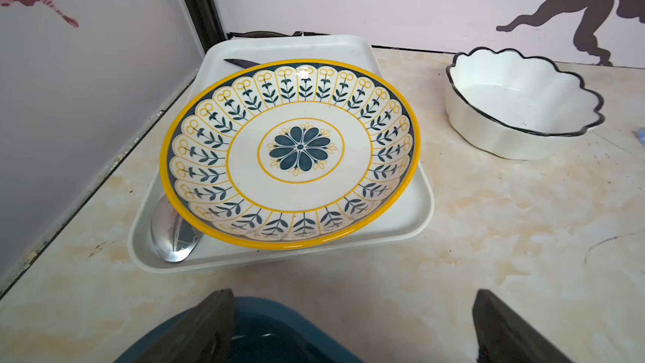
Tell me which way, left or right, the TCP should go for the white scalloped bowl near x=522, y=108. right
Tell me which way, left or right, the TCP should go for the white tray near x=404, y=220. right
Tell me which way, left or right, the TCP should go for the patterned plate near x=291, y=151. left
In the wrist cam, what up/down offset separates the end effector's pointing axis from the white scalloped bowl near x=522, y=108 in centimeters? up 1.4 centimetres
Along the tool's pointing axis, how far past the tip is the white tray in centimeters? about 8.8 centimetres
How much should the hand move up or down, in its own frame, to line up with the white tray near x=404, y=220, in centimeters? down 3.0 centimetres
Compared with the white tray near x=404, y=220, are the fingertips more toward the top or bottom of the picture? bottom
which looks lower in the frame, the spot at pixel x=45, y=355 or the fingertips the spot at pixel x=45, y=355
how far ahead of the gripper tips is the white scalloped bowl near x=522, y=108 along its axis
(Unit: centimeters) about 21.5 centimetres
